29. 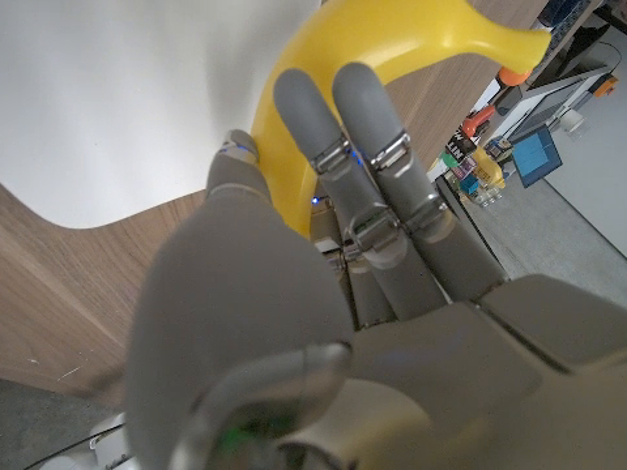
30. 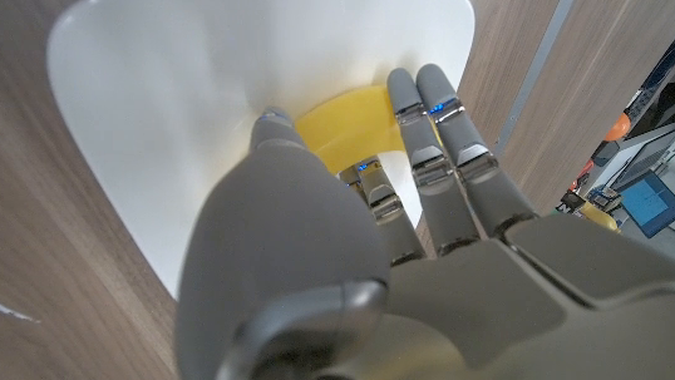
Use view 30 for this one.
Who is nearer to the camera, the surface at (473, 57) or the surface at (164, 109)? the surface at (164, 109)
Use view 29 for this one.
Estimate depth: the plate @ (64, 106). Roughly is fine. 17 cm
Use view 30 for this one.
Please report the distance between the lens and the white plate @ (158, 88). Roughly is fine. 12 cm
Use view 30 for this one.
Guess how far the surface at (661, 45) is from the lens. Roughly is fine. 33 cm
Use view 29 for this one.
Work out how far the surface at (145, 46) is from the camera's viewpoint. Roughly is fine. 17 cm
